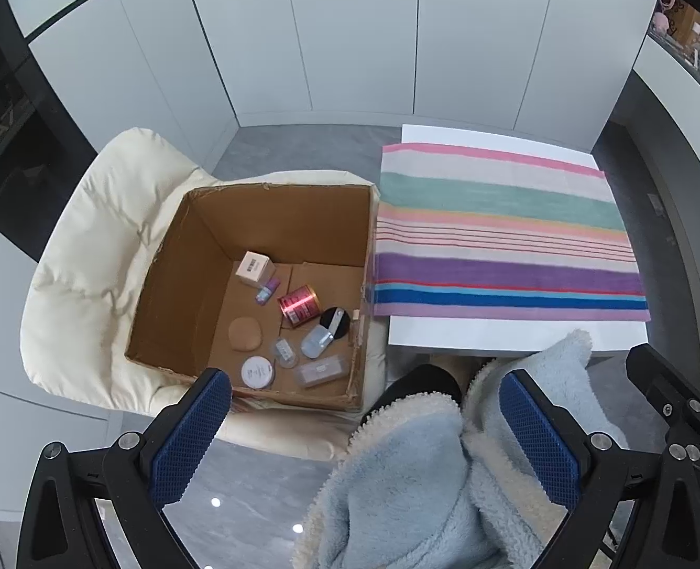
Camera-to-compact at (257, 372) range, in centimeters? Leave out the unit.
51.2
Guess how far the cream padded chair at (89, 261) is from the lens. (in centimeters) Leave out the unit.
40.8
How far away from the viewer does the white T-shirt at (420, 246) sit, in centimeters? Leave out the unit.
white T-shirt not found
Estimate the camera's range to the spot at pixel (498, 276). (in centimeters) Leave out the unit.
53.0
